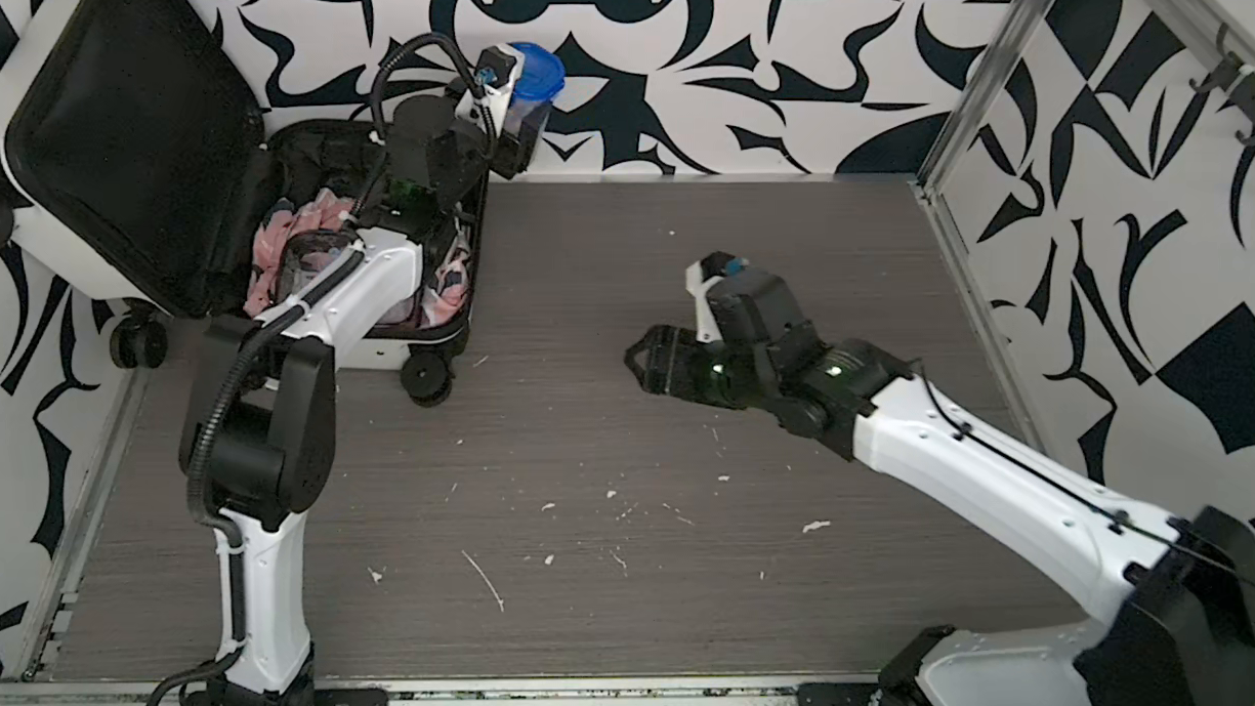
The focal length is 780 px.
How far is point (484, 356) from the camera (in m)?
1.04
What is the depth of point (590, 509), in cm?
89.8
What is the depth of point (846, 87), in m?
1.16
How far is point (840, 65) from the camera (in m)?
1.13
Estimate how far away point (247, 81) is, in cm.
113.3
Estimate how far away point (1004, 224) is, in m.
1.11
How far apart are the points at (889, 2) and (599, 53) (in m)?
0.40
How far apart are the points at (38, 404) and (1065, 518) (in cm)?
99.5
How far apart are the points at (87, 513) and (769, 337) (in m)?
0.84
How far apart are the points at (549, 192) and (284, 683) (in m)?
0.80
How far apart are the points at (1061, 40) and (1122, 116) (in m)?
0.17
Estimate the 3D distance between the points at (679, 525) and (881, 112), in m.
0.73
